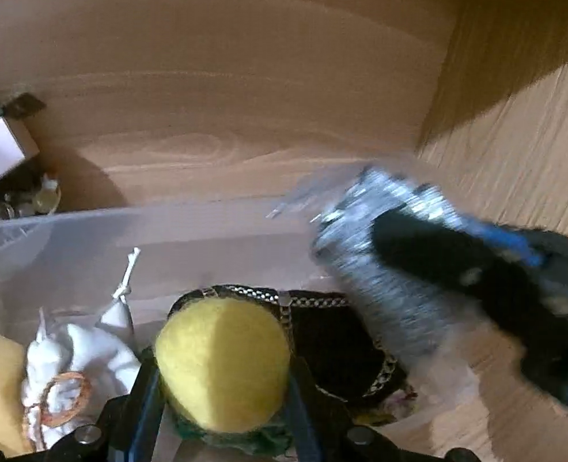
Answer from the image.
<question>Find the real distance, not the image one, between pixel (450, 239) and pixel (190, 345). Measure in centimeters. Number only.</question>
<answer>8.3</answer>
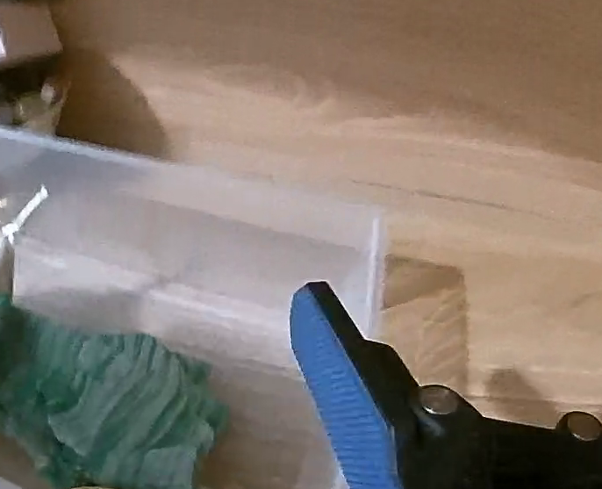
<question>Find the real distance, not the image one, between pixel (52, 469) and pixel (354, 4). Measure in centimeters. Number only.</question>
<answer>27.6</answer>
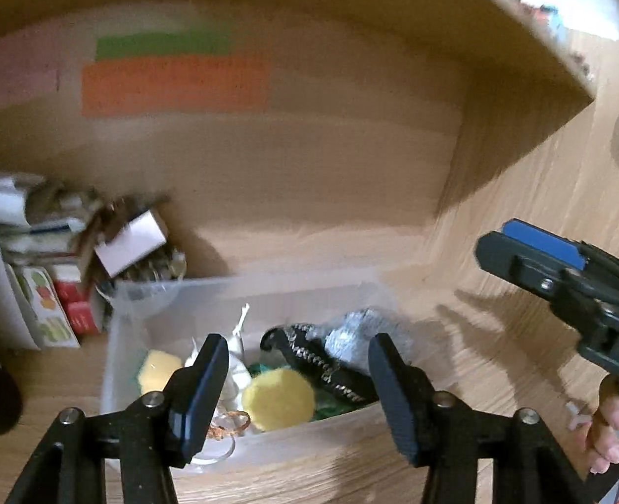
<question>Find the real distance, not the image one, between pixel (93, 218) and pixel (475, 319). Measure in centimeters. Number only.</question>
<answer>49.9</answer>
